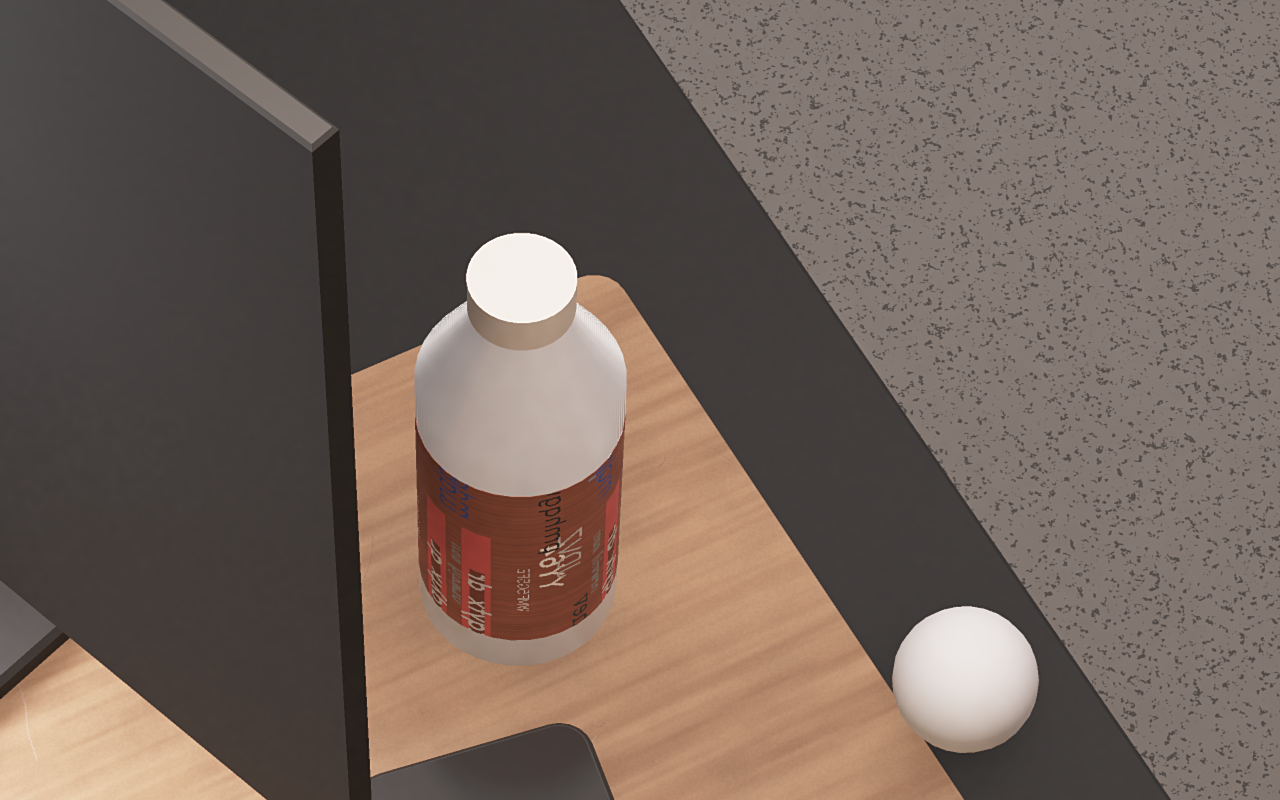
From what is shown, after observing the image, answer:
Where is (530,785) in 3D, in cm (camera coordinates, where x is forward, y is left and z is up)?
(117.4, 3.2, -11.2)

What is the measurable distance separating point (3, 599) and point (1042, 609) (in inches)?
42.66

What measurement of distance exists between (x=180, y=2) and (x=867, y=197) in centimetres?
105.1

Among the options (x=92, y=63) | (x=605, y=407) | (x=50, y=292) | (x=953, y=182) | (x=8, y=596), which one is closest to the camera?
(x=92, y=63)

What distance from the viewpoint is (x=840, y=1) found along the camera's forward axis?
2.44 meters

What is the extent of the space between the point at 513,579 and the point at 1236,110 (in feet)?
4.32

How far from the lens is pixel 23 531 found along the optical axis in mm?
1085

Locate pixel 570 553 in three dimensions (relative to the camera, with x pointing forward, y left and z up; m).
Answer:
(1.161, 0.020, -0.044)

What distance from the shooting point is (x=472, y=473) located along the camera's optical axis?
44.25 inches

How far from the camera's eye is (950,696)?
1.16 m

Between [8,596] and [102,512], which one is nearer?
[102,512]

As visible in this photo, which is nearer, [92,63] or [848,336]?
[92,63]

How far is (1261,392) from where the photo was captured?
2.29m

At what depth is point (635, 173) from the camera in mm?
1312

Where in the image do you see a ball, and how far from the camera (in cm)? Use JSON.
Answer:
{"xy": [965, 679], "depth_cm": 116.2}

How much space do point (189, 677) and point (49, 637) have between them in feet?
0.46

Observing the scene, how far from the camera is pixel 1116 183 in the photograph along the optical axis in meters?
2.37

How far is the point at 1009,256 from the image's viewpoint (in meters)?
2.34
